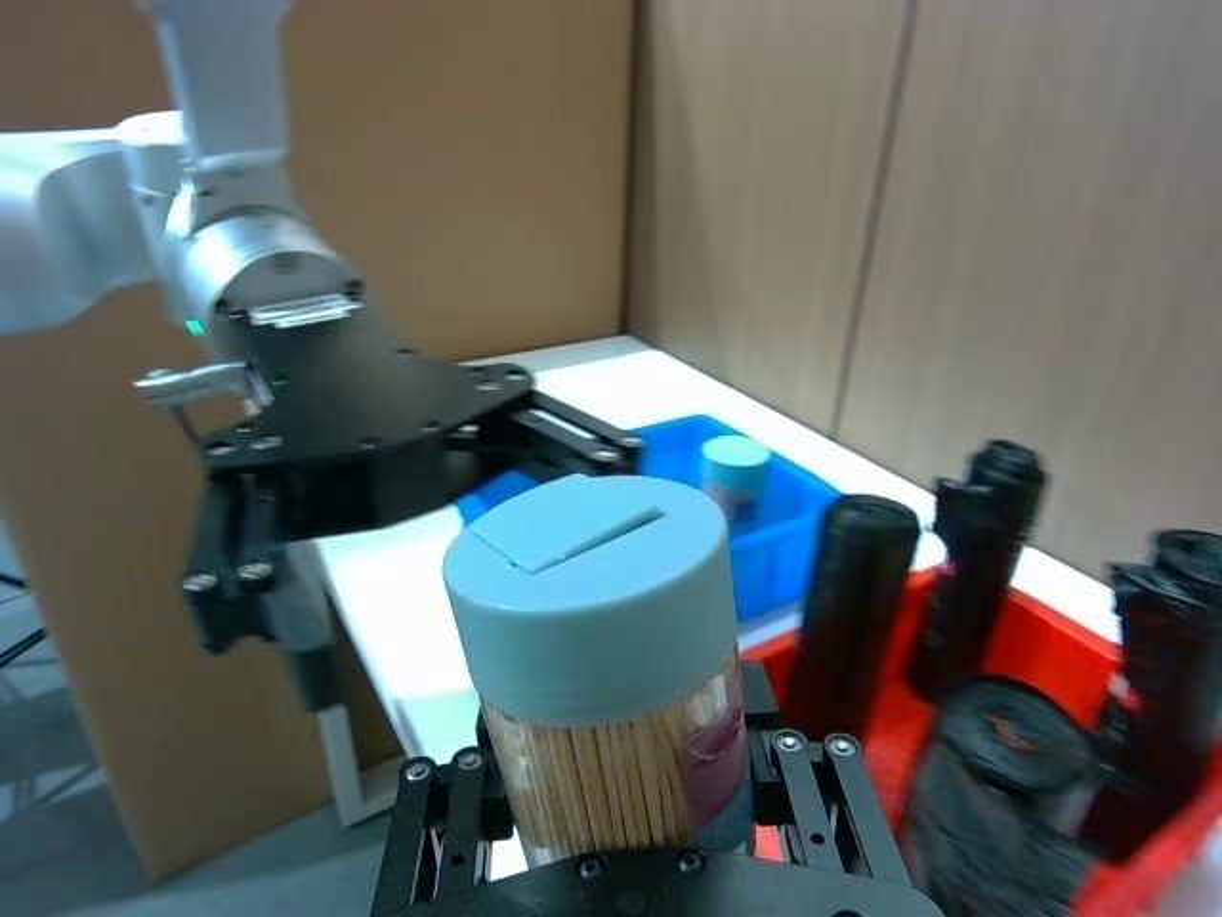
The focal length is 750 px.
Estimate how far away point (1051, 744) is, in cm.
21.5
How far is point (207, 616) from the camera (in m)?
0.15
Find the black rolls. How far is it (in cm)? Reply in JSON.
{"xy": [856, 598], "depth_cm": 32.9}
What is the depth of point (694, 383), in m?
0.89
